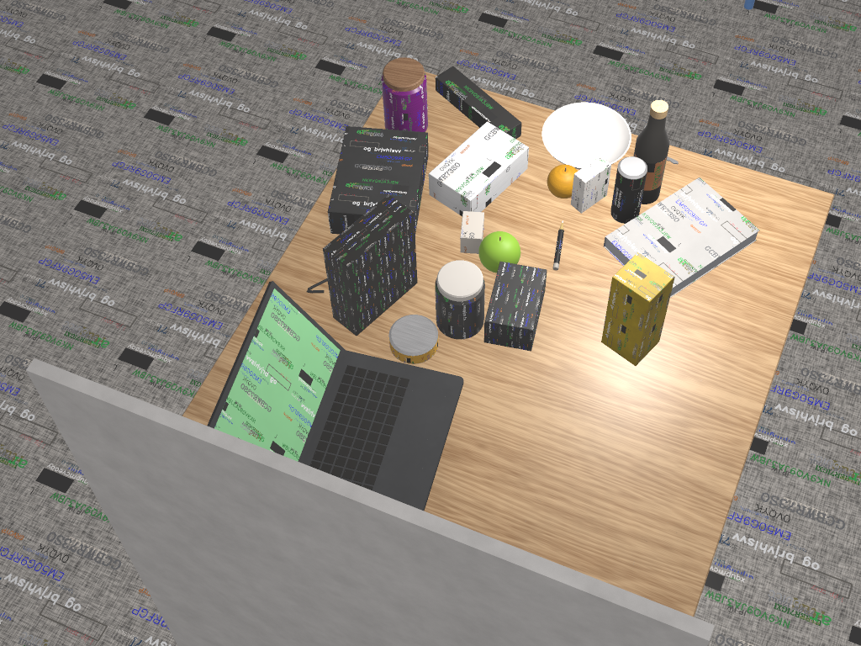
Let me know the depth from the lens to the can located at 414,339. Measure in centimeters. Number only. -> 214
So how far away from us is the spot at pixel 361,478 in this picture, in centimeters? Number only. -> 202
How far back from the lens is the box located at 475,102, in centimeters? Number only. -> 244
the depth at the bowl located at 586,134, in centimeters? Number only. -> 243
